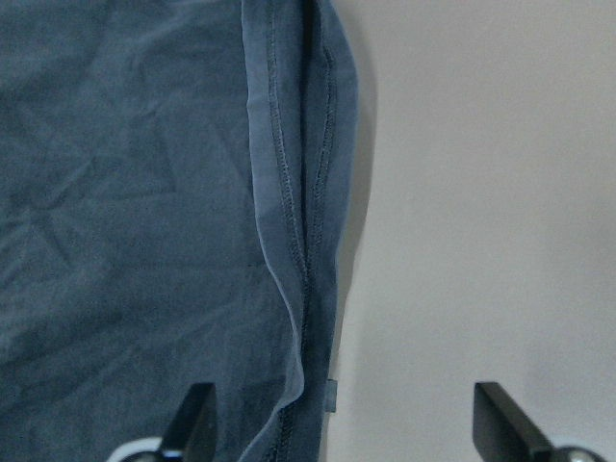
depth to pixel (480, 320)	0.24 m.
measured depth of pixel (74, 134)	0.27 m.
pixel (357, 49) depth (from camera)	0.31 m.
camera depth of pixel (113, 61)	0.28 m.
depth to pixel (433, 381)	0.23 m.
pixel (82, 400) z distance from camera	0.22 m.
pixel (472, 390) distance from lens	0.22 m.
